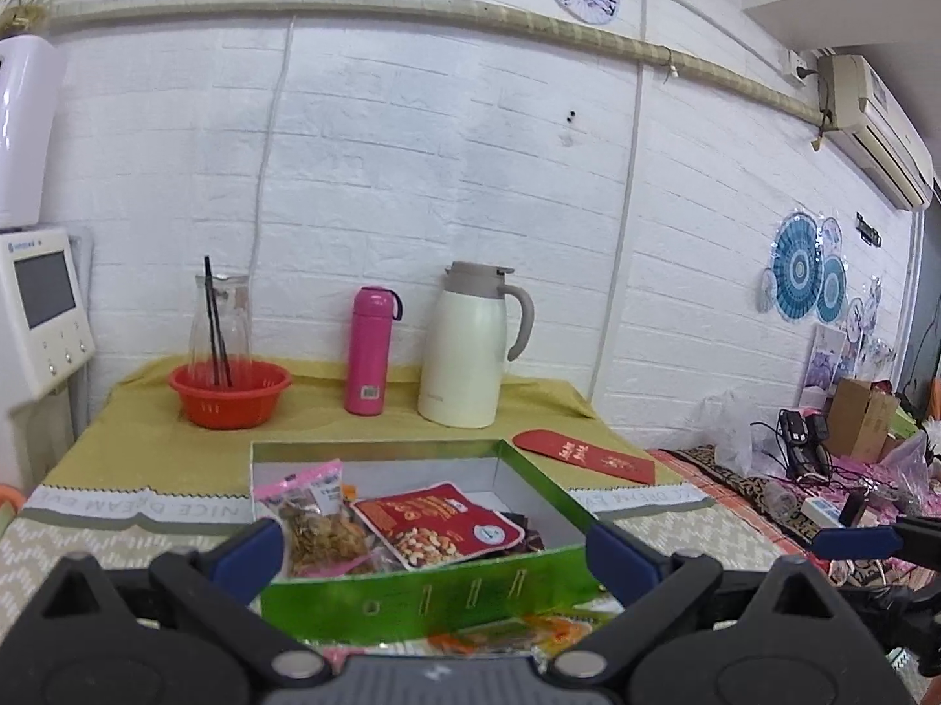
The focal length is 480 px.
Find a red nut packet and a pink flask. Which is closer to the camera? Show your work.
Red nut packet: at (431, 526), depth ~ 40.8 cm
Pink flask: at (378, 304), depth ~ 71.6 cm
Depths: 40.8 < 71.6
Answer: red nut packet
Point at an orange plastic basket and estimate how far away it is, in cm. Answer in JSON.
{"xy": [244, 407], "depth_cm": 60.5}
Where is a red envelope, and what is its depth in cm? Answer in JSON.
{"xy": [543, 442], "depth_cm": 74.6}
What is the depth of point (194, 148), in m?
0.609
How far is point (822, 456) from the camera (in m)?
1.006
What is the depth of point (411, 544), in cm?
38.3
